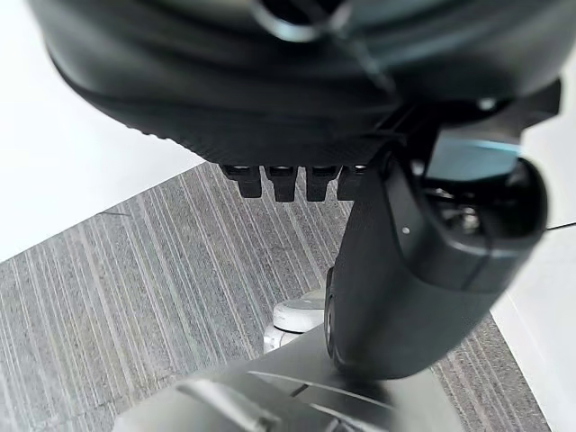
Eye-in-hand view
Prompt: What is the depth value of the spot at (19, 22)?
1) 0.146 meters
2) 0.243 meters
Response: 2)

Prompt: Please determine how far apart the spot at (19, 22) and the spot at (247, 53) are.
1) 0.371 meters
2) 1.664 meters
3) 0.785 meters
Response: 1)

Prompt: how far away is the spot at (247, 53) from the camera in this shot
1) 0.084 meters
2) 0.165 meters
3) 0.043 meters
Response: 3)

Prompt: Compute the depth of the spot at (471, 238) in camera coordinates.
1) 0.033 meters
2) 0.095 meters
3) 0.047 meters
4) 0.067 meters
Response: 3)

